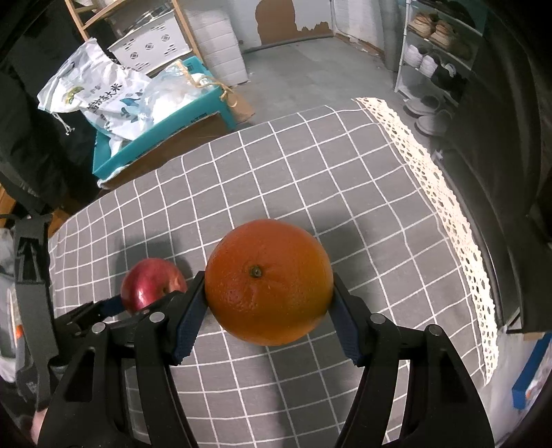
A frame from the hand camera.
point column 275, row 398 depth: 0.151m
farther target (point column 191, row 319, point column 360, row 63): Point column 360, row 63
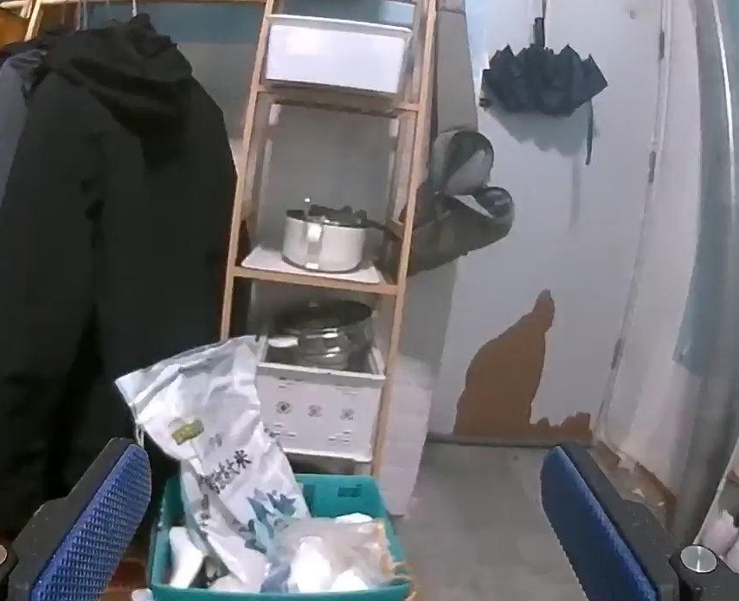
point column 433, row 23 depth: 0.879m
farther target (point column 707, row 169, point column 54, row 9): Point column 707, row 169
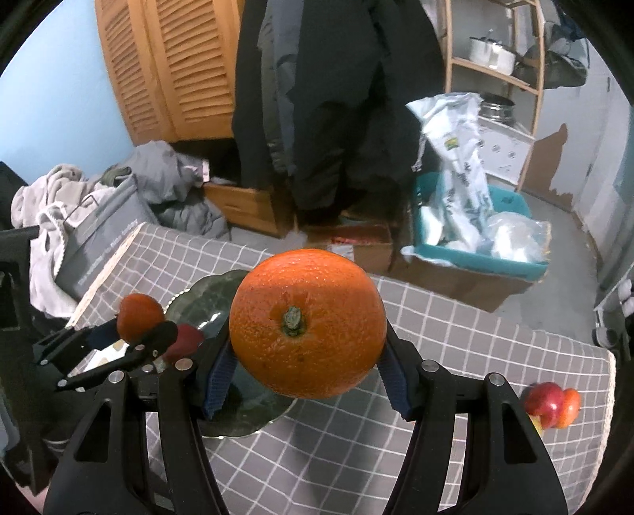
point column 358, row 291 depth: 0.089m
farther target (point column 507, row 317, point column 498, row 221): Point column 507, row 317
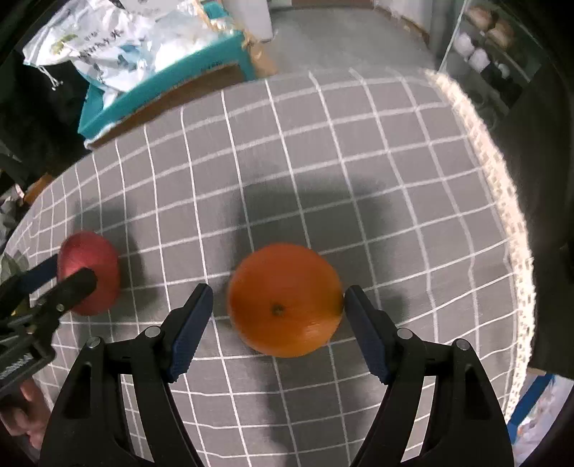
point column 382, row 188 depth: 0.151m
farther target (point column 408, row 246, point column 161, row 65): Point column 161, row 65
